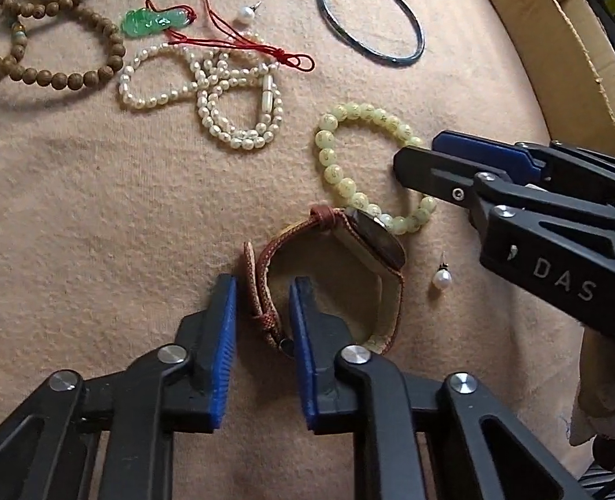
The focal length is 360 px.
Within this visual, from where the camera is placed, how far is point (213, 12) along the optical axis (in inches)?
5.30

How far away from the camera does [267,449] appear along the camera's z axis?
0.124 meters

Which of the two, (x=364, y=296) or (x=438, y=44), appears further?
(x=438, y=44)

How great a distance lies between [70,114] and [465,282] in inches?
7.59

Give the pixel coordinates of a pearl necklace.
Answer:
(212,91)

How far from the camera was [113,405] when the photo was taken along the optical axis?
64mm

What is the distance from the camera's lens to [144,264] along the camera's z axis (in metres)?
0.115

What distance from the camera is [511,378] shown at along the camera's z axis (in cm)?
17.8

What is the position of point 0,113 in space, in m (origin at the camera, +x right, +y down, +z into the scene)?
(-0.120, -0.050, 0.094)

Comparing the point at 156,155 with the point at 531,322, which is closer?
the point at 156,155

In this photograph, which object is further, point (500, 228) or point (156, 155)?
point (156, 155)

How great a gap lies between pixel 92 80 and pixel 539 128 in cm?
28.9

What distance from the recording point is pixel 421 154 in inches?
5.56

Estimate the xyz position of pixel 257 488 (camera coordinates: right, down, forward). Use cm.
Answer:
(-1.6, 9.8, 12.1)

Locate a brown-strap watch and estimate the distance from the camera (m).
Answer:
(332, 270), 0.141 m

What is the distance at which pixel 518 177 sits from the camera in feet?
0.448

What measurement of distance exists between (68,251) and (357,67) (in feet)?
0.504

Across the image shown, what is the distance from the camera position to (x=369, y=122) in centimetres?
15.7

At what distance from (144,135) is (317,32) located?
0.102m
